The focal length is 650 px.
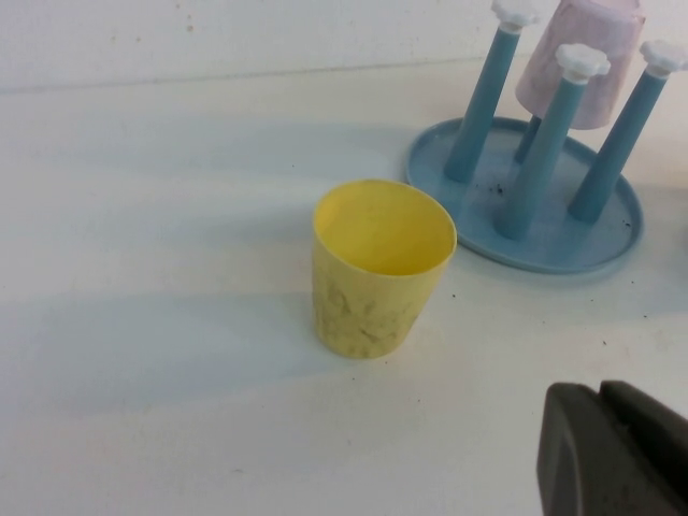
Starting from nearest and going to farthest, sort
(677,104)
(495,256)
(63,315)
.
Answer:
(63,315), (495,256), (677,104)

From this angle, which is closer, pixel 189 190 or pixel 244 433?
pixel 244 433

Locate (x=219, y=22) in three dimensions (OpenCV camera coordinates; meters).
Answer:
(-0.107, -0.218, 0.582)

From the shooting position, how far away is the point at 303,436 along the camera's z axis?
0.358 metres

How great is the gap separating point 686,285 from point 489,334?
17.6 centimetres

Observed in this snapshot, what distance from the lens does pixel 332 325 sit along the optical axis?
0.380 meters

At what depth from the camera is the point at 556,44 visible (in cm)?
49.4

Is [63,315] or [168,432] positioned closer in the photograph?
[168,432]

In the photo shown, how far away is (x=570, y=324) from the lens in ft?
1.465

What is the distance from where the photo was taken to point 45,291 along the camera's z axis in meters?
0.407

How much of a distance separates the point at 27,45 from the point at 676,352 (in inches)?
21.57

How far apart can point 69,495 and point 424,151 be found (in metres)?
0.391

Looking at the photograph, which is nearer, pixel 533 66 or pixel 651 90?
pixel 651 90

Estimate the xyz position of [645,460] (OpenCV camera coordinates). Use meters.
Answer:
(0.040, 0.025, 0.085)

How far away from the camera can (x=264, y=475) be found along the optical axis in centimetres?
33.9

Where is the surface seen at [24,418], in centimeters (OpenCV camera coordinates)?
(-16.6, 8.0, 34.5)

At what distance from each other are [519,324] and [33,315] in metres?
0.309

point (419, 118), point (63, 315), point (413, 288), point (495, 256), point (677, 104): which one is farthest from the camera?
point (677, 104)

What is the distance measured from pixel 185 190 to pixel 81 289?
0.390 ft

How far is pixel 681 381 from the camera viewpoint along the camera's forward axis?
42.2cm

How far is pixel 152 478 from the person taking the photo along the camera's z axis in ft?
1.086

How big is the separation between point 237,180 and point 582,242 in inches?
10.79

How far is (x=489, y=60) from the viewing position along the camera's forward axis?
48.0cm
